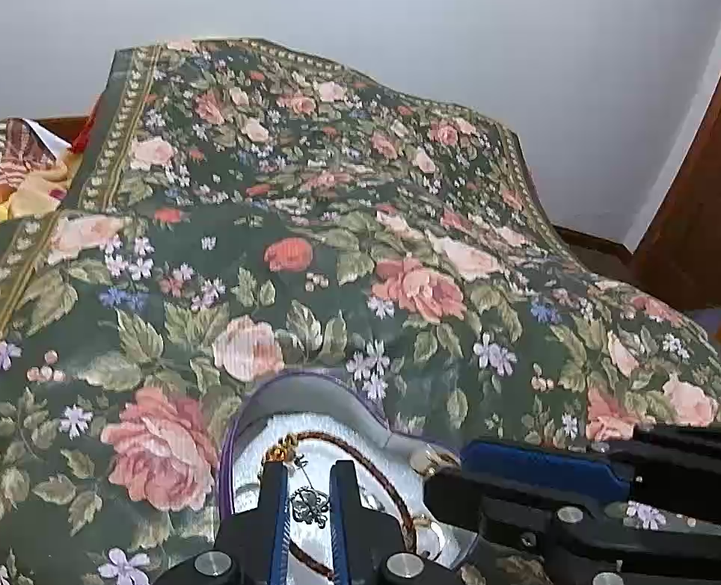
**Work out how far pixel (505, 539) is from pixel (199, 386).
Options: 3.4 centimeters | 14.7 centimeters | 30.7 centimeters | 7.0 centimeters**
14.7 centimeters

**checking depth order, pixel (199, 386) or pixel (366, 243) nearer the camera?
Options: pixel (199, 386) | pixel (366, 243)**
pixel (199, 386)

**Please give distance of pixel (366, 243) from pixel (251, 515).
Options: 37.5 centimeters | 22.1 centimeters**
22.1 centimeters

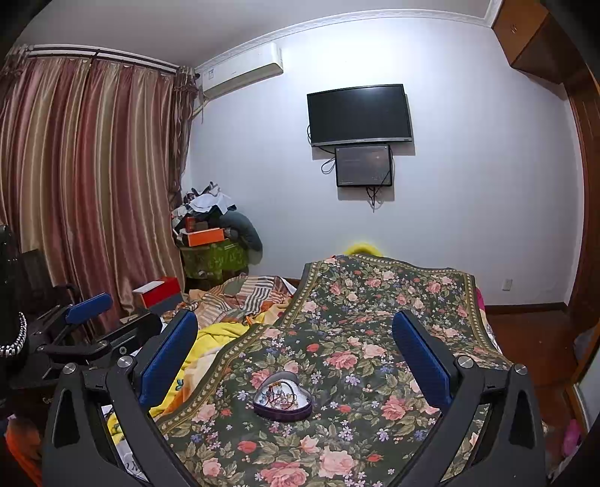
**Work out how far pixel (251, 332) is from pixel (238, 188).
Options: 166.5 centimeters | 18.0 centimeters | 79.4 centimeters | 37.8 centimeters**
166.5 centimeters

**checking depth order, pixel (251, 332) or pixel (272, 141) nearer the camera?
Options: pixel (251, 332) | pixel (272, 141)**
pixel (251, 332)

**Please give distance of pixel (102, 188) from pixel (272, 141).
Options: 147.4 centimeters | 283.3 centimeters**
147.4 centimeters

